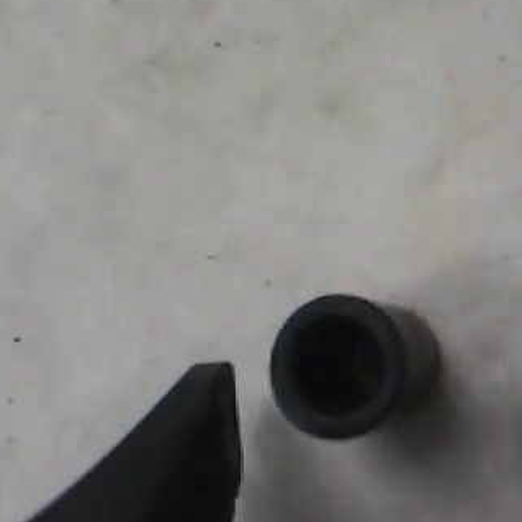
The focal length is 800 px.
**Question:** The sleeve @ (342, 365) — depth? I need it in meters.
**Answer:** I'd estimate 0.128 meters.

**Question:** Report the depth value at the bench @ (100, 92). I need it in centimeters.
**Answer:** 15.3 centimeters from the camera.

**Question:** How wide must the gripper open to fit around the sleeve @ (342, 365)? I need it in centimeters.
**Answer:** About 1.9 centimeters, judging by the image.

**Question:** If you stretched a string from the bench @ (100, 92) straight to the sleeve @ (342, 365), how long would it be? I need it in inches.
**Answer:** Around 2.8 inches.

